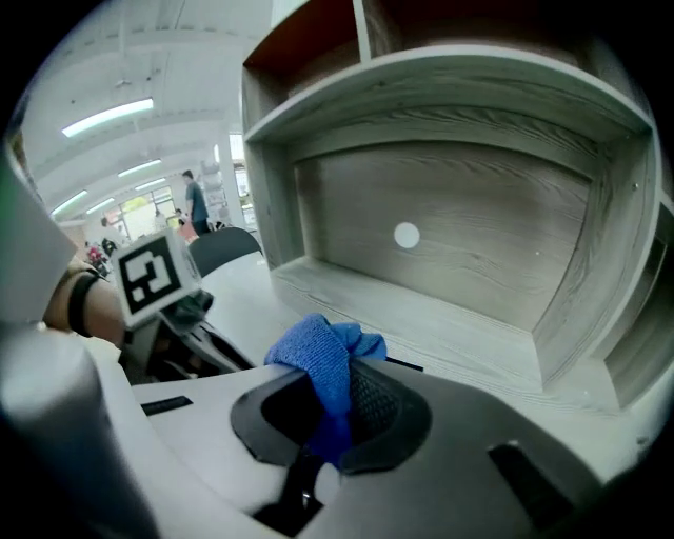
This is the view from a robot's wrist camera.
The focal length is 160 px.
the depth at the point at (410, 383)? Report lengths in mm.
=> In camera coordinates, the point at (410, 383) has a depth of 64 mm.
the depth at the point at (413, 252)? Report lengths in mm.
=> In camera coordinates, the point at (413, 252) has a depth of 294 mm.
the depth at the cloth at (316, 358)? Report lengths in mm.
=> In camera coordinates, the cloth at (316, 358) has a depth of 79 mm.
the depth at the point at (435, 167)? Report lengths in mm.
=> In camera coordinates, the point at (435, 167) has a depth of 204 mm.
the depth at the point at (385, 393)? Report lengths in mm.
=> In camera coordinates, the point at (385, 393) has a depth of 62 mm.
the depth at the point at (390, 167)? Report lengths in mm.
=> In camera coordinates, the point at (390, 167) has a depth of 249 mm.
